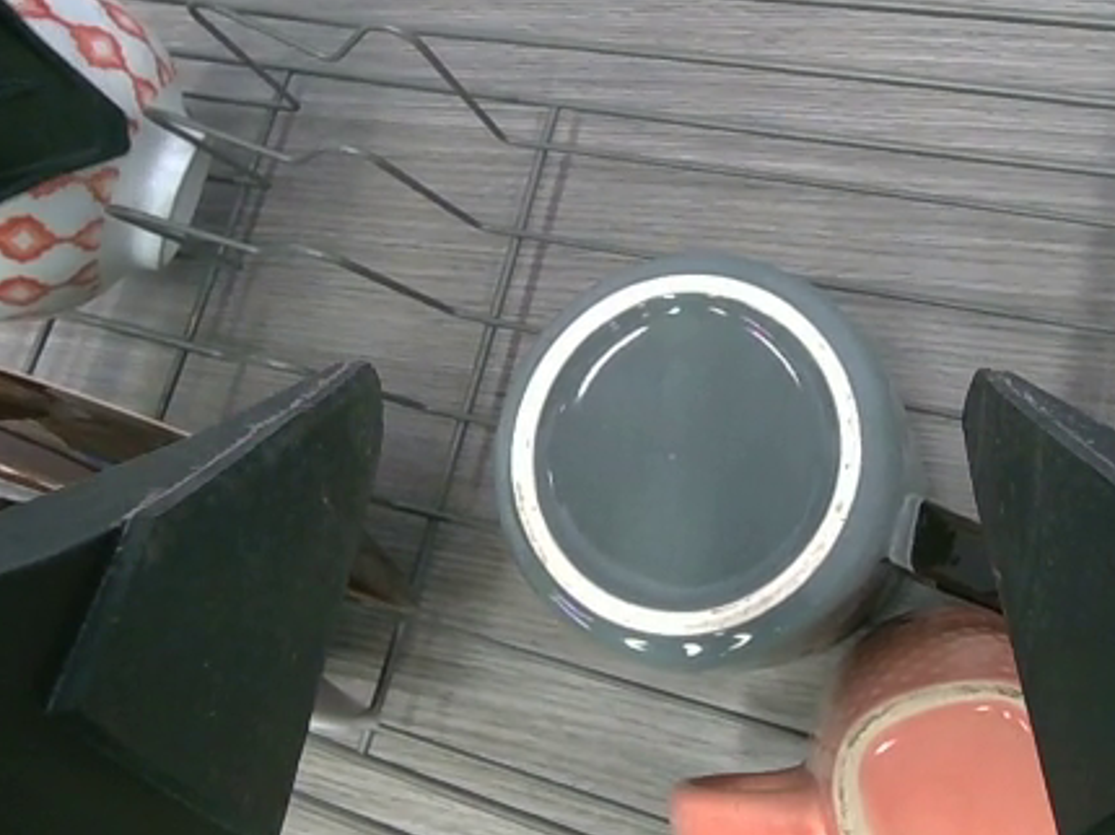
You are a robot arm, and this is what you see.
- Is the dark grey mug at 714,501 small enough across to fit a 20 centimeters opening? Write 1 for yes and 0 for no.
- 1
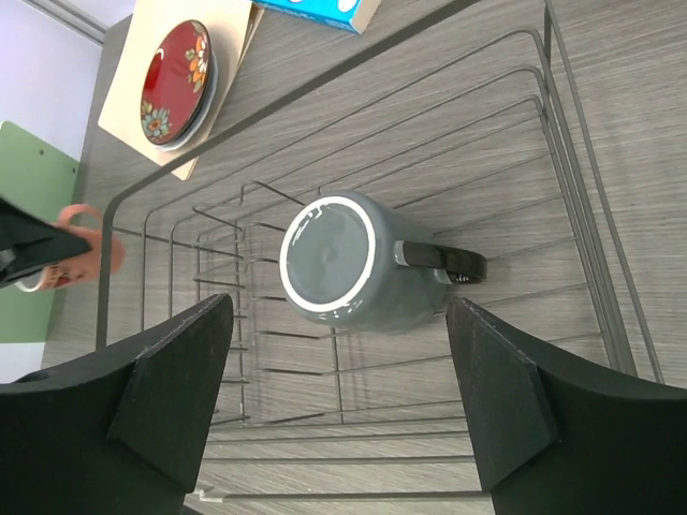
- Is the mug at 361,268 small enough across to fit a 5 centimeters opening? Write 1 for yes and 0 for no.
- 0
